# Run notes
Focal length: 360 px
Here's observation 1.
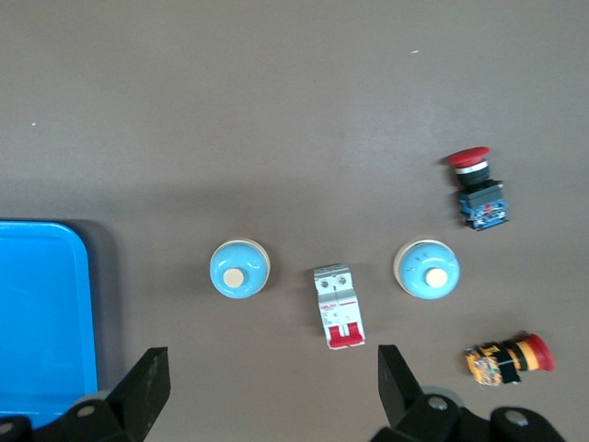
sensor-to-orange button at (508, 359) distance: 37.1cm
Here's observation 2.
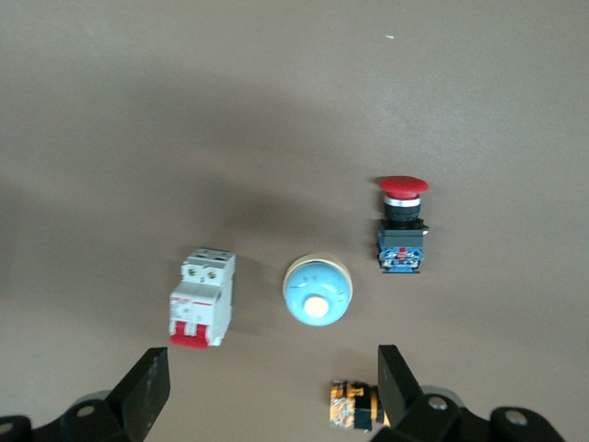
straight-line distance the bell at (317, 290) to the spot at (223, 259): 8.9cm
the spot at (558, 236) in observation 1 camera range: 37.6cm
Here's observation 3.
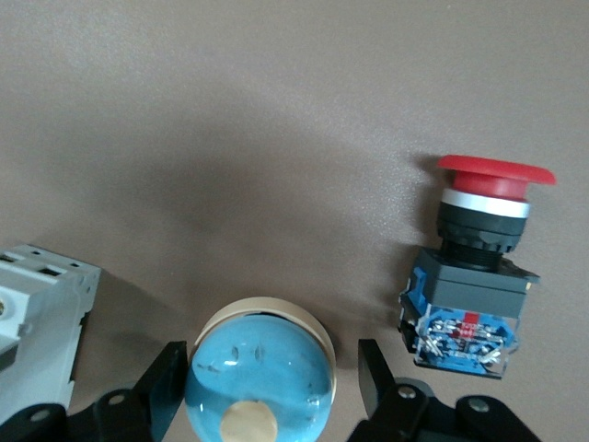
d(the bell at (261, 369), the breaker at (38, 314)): 8.0cm
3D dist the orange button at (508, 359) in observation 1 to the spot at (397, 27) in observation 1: 36.1cm
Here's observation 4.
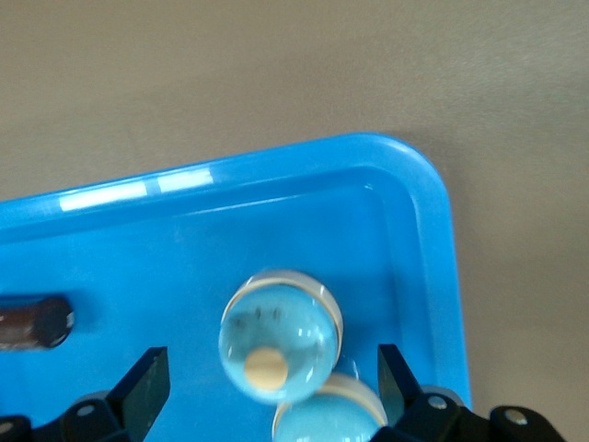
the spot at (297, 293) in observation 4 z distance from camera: 17.1cm
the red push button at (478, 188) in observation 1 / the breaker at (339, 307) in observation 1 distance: 18.0cm
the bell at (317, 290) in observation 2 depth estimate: 30.4cm
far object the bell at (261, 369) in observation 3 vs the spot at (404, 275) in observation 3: The spot at (404, 275) in observation 3
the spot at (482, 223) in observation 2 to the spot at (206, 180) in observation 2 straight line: 24.7cm
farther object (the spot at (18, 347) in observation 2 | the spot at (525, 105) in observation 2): The spot at (18, 347) in observation 2
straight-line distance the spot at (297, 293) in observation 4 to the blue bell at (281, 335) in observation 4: 2.1cm
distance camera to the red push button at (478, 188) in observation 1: 35.0cm
